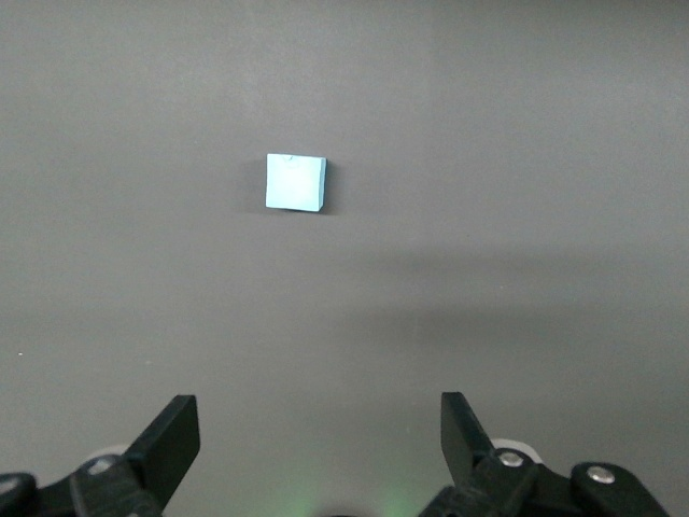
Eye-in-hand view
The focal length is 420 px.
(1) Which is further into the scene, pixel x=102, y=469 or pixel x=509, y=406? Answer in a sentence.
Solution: I think pixel x=509, y=406.
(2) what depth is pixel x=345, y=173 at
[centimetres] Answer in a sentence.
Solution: Pixel x=345, y=173 sits about 51.9 cm away.
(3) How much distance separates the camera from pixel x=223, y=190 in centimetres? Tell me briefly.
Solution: Approximately 52.9 cm.
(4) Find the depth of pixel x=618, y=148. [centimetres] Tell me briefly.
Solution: Roughly 49.9 cm.
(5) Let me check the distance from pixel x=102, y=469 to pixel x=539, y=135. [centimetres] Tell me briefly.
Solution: Around 53.2 cm.
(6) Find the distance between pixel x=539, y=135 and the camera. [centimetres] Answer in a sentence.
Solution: It's roughly 49.8 cm from the lens.
